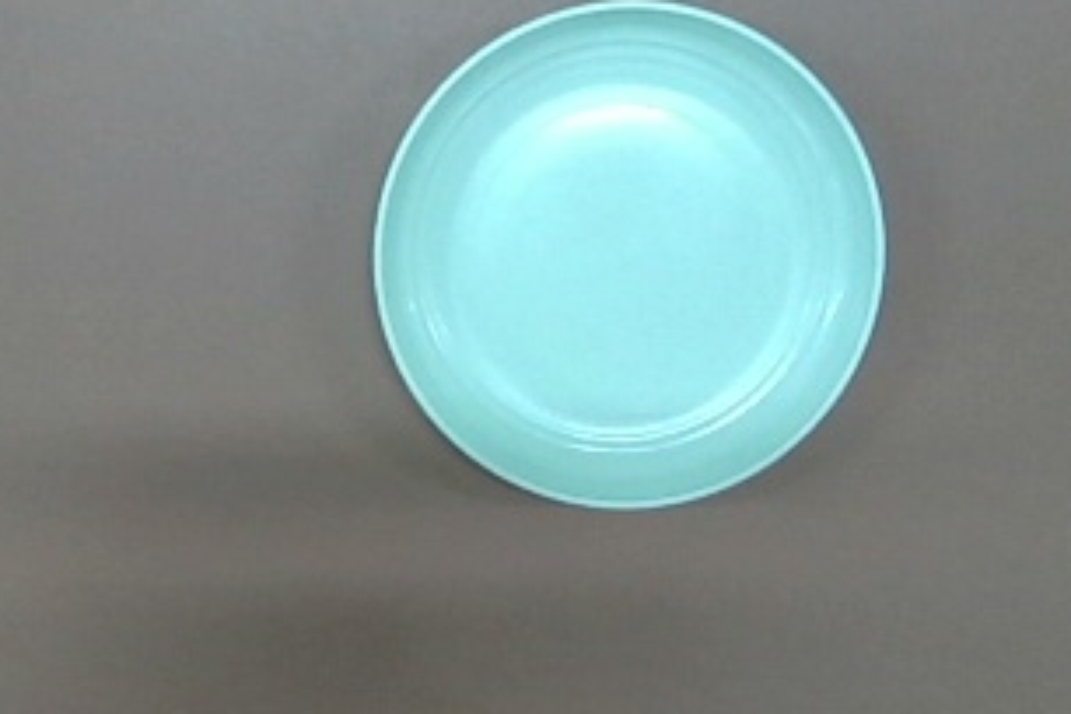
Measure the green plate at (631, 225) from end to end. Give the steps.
Physical span ≈ 19.6 cm
Edges: (376, 253), (883, 253)
Span in the image = 883 - 376 = 507 px
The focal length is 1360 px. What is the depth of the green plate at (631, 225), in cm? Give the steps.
Distance from the camera = focal length · physical span / span in the image = 1360 · 19.6 / 507 = 52.6 cm
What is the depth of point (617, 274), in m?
0.541
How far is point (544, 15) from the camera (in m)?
0.537
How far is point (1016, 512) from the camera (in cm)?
55.9
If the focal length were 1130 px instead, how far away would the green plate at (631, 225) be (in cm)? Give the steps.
Distance from the camera = focal length · physical span / span in the image = 1130 · 19.6 / 507 = 43.7 cm
